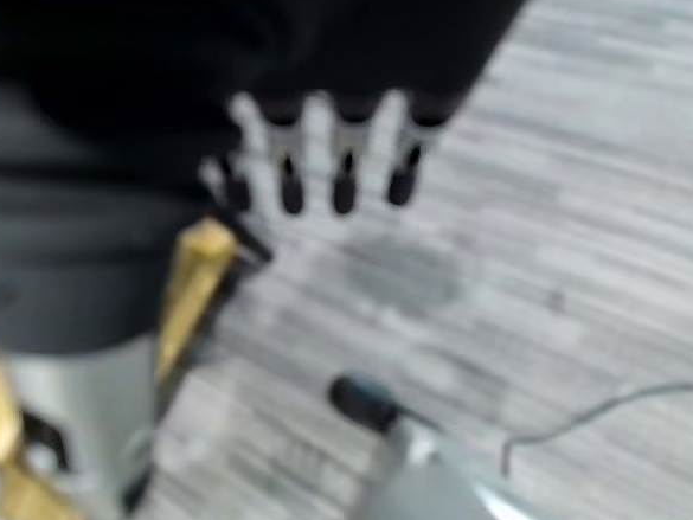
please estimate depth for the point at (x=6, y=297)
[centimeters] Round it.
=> 8 centimeters
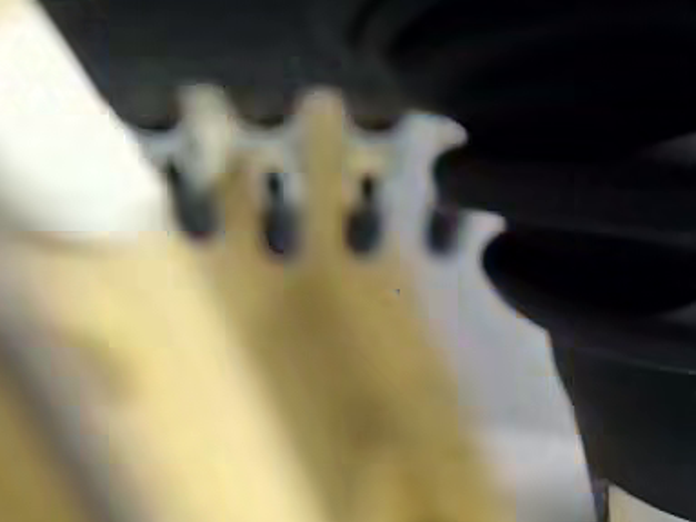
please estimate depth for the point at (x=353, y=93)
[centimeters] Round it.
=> 9 centimeters
